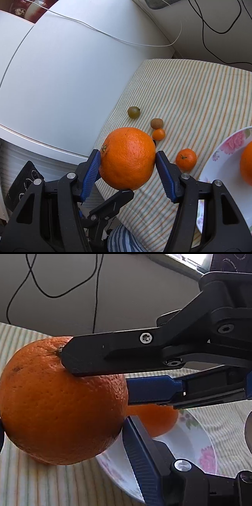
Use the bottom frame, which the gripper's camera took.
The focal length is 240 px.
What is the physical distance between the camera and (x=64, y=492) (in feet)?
0.643

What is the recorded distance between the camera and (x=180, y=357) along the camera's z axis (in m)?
0.090

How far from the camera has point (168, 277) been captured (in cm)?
55.8

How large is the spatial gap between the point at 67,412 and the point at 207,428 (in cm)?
34.3

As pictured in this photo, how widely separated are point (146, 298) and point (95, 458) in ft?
1.480

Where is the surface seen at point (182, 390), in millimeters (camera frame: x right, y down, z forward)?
(39, 7, 158)

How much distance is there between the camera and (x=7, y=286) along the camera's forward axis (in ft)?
1.501

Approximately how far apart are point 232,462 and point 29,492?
1.003 ft

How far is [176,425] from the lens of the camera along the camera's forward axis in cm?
32.3

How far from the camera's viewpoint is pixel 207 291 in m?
0.070

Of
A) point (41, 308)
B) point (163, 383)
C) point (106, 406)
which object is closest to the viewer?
point (106, 406)

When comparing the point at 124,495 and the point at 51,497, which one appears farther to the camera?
the point at 124,495

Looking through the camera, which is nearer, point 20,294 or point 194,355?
point 194,355

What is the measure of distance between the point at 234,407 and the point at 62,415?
483 millimetres

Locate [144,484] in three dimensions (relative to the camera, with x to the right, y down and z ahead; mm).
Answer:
(9, 40, 85)

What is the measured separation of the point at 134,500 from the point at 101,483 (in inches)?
1.53

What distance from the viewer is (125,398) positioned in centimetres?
11.7

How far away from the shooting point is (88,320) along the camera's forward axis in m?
0.582

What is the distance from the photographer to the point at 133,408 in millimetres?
258

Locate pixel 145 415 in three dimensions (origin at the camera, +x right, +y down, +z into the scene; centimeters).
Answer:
(2.2, 3.8, 25.7)

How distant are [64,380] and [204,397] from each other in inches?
3.87

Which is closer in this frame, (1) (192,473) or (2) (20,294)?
(1) (192,473)

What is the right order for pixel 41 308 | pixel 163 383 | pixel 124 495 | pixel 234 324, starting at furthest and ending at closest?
1. pixel 41 308
2. pixel 124 495
3. pixel 163 383
4. pixel 234 324
